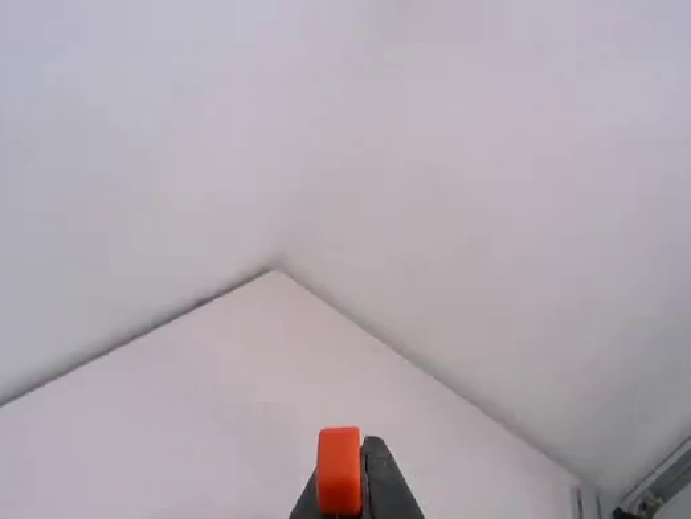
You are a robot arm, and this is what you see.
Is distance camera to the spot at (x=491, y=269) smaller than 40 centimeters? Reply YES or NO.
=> NO
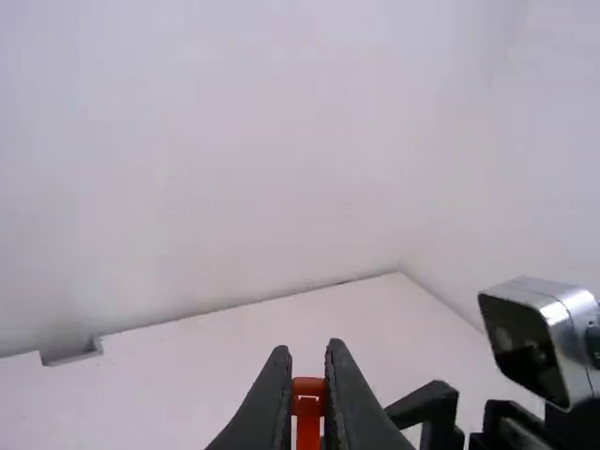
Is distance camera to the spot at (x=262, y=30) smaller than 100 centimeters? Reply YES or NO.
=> YES
